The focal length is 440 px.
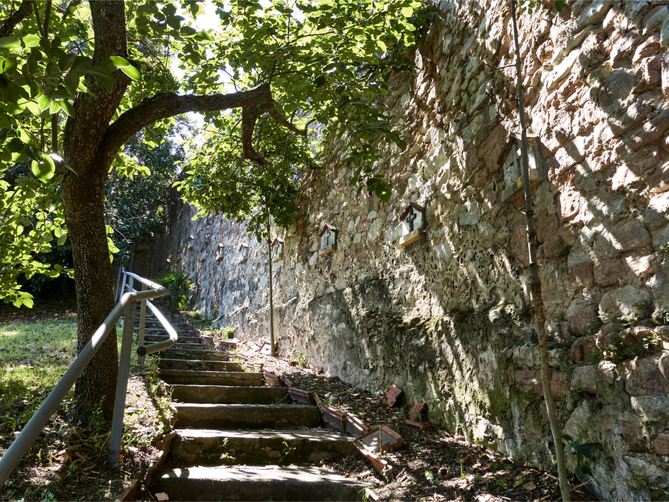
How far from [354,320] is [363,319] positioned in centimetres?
17

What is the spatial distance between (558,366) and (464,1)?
2453 millimetres

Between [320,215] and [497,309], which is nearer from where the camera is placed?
[497,309]

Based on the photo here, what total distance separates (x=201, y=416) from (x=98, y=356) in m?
0.77

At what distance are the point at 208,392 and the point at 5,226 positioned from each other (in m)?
1.83

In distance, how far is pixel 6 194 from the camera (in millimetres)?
2760

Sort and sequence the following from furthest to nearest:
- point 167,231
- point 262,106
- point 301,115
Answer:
point 167,231, point 301,115, point 262,106

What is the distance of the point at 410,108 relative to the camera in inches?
140

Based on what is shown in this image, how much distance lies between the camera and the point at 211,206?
17.3ft

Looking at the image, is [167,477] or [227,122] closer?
[167,477]

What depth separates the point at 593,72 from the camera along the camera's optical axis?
1865 mm

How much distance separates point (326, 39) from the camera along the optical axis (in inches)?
125

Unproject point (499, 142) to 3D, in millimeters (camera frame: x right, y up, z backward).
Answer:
(892, 589, -2401)

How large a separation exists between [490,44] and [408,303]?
174 cm

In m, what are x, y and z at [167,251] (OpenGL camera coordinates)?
(-4.78, 0.00, -12.30)

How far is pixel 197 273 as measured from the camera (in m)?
9.26

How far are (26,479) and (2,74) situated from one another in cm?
151

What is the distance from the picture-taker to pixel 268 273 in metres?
6.04

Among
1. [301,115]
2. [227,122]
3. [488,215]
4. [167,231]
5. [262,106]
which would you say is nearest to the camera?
[488,215]

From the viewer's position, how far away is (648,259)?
1591 millimetres

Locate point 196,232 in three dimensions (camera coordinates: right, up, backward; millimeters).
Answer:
(-3129, 414, -9730)

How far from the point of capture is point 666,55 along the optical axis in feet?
5.17

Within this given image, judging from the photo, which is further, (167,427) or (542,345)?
(167,427)
